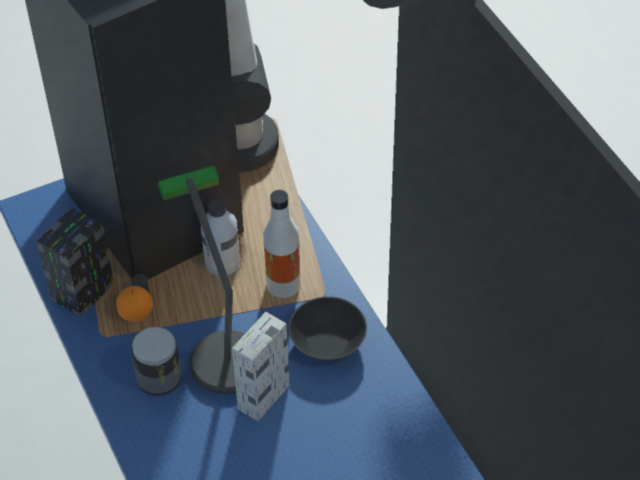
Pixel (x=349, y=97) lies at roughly 4.18 m from the camera.
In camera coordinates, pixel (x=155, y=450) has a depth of 2.32 m.
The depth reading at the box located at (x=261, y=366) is 2.26 m.
